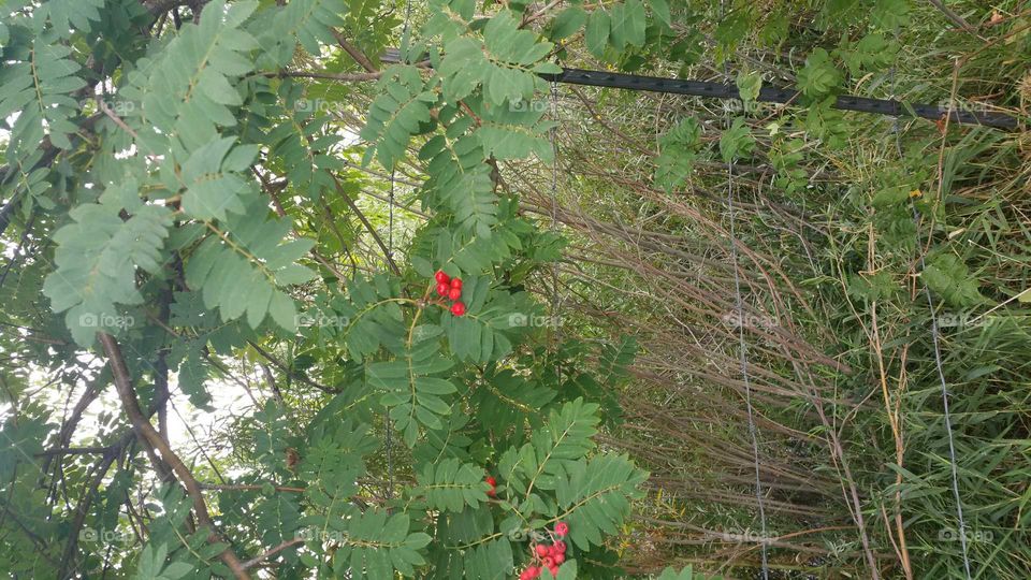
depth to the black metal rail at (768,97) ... 2.32m
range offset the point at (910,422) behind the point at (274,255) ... 0.97m
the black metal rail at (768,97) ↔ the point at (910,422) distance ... 0.81m
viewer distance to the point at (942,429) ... 2.70m
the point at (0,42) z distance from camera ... 1.82m
